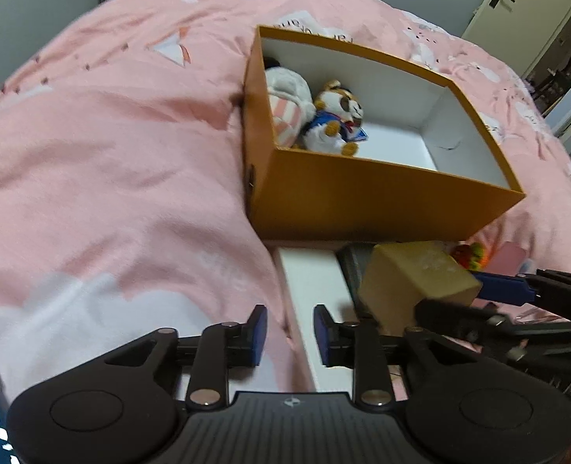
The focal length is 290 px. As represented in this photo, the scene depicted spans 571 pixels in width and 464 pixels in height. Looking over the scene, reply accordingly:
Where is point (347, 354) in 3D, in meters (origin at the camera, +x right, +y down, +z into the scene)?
(0.022, 0.043, 0.095)

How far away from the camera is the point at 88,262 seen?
12.7cm

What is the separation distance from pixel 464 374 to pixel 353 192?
17.3 cm

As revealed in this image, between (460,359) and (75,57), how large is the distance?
54.6 centimetres

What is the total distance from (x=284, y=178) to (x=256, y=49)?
0.172 metres

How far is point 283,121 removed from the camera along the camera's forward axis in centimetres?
27.8

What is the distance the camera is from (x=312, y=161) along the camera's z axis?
18.5 centimetres

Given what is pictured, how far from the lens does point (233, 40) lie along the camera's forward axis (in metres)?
0.334

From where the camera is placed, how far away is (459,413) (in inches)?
1.84

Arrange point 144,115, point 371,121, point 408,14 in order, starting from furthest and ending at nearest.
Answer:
point 408,14 → point 371,121 → point 144,115

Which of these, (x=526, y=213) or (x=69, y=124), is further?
(x=526, y=213)

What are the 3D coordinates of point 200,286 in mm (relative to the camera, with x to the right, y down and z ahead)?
(-52, 33, 170)

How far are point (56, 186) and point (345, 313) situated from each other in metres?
0.246

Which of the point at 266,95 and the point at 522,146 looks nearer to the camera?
the point at 266,95

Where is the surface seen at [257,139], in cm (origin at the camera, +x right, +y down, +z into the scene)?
(-2.3, -7.6, 23.0)

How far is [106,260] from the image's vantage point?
0.134m

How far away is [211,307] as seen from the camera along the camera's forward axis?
167 millimetres

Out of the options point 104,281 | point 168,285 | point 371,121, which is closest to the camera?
point 104,281

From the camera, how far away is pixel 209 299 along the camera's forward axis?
0.557 ft

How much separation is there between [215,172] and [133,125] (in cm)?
7.7

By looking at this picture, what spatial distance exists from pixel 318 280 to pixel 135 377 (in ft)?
0.692

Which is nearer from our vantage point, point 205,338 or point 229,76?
point 205,338

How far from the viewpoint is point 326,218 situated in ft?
0.821
